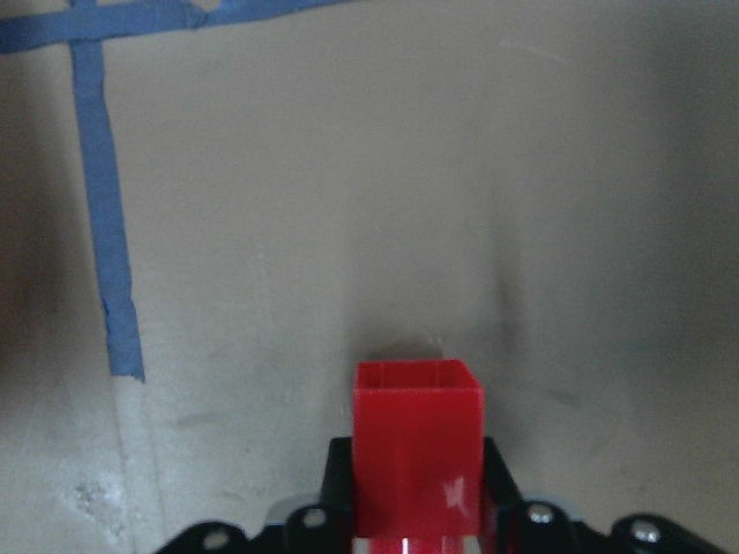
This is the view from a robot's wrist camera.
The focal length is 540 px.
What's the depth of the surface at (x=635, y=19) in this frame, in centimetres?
It's 15.8 centimetres away.
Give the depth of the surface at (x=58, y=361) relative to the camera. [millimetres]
Maybe 164 millimetres.
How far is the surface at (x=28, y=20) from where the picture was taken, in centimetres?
15.8 centimetres.
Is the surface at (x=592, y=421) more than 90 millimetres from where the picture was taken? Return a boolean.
true
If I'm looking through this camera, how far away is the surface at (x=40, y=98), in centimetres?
I'd estimate 15.9 centimetres.
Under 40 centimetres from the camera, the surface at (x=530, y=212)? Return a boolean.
true
